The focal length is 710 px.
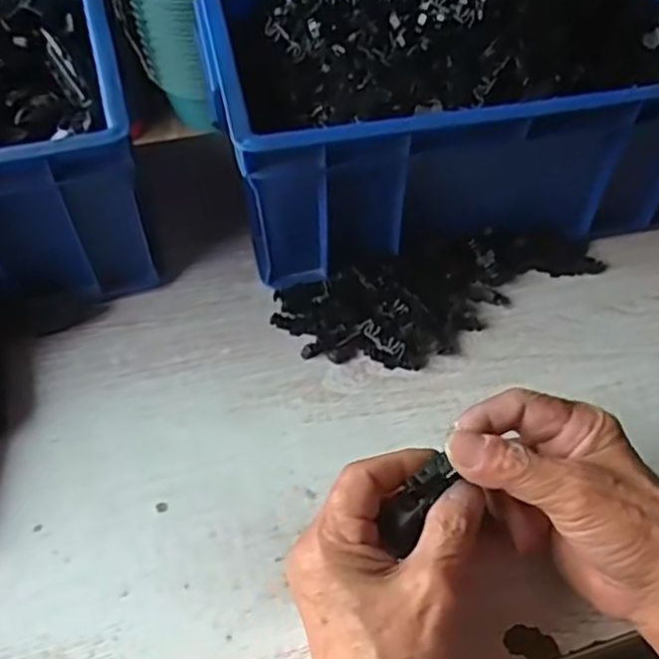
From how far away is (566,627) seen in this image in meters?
0.35

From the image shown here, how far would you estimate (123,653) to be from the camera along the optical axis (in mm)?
351

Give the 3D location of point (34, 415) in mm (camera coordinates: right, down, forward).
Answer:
(-175, 52, 434)

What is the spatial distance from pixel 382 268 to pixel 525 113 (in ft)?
0.44

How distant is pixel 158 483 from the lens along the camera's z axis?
0.41 metres

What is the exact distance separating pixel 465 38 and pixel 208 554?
0.33 metres

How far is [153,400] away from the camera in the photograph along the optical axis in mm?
443

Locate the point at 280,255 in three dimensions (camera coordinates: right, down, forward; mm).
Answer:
(-32, -49, 480)

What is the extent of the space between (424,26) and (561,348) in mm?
220

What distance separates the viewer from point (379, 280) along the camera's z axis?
0.48 m

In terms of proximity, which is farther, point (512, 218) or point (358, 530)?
point (512, 218)

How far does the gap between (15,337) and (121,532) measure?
0.500 ft

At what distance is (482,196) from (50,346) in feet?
0.97

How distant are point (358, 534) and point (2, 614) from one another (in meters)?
0.20

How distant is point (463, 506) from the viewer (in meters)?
0.32

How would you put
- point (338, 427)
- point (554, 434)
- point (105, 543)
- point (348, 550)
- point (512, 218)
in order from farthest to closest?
point (512, 218) > point (338, 427) > point (105, 543) > point (554, 434) > point (348, 550)

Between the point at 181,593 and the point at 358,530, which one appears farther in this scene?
the point at 181,593

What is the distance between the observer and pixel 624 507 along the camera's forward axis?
30.4cm

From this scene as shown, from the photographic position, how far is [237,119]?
0.41 m

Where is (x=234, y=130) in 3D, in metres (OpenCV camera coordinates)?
(-0.051, -0.109, 0.401)

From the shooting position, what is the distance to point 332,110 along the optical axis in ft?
1.44

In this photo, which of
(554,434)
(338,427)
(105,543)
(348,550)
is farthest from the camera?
(338,427)

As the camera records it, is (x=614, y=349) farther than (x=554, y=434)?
Yes
